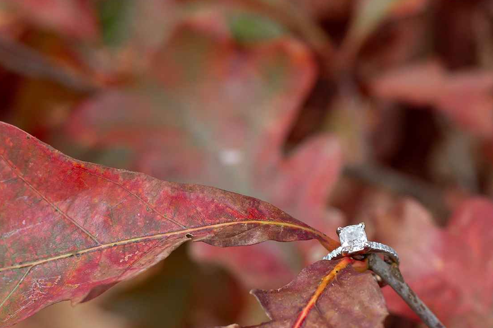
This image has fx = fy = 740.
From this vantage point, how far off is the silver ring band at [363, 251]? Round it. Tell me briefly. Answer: Maybe 17 centimeters.
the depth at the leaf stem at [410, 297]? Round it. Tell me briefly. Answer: It's 17 centimeters away.
